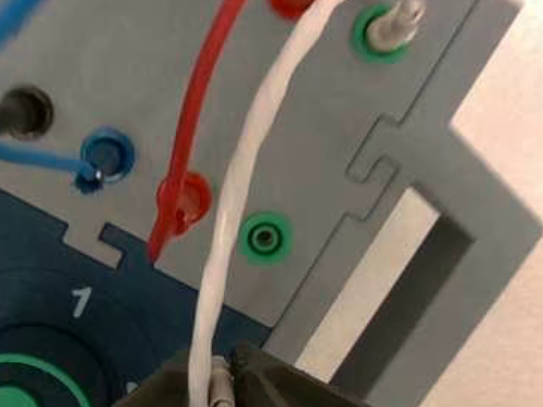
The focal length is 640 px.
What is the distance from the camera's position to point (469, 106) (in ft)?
0.82

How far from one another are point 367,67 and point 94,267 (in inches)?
3.39

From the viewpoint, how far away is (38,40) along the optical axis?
15.4 centimetres

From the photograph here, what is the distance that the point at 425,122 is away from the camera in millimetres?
163

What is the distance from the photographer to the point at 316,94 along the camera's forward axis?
0.16 metres

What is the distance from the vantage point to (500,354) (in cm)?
27.2

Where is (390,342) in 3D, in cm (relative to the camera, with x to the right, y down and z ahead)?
(3.3, 3.9, 18.1)

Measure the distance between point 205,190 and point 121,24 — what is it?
4.5cm

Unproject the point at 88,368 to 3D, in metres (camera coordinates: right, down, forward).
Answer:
(-0.049, 0.044, 0.162)

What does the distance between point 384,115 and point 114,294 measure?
0.275 feet

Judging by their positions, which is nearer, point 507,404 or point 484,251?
point 484,251

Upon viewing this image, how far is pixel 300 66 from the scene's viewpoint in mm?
159

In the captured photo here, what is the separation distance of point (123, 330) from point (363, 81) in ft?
0.30

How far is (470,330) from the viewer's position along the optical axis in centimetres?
17.6

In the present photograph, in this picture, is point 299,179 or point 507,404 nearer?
point 299,179

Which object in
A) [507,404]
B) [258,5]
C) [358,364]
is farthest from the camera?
[507,404]

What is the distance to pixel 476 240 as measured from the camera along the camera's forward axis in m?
0.17

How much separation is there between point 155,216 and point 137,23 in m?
0.05

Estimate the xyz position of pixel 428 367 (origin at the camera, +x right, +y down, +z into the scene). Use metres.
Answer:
(0.042, 0.045, 0.177)

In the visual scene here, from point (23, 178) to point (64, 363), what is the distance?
49 mm

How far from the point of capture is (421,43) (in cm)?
16.0

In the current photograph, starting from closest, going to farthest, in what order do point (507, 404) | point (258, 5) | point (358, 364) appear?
point (258, 5), point (358, 364), point (507, 404)

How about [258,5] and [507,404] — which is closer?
[258,5]
